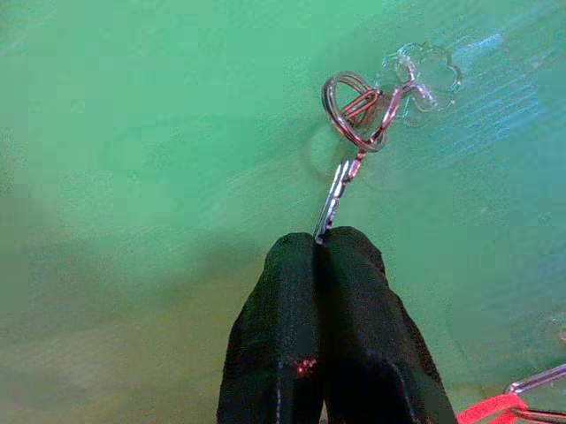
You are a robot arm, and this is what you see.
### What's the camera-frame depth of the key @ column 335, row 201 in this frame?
11.1 cm

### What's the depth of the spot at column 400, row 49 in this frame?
10.9 cm

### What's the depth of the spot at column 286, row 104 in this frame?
11.9 cm

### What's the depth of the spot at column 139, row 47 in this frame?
13.8 cm

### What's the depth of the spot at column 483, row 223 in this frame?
10.2 cm

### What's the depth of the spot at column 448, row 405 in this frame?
5.8 cm

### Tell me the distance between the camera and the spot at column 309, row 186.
11.5 cm

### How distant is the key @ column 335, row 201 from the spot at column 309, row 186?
1.0 cm

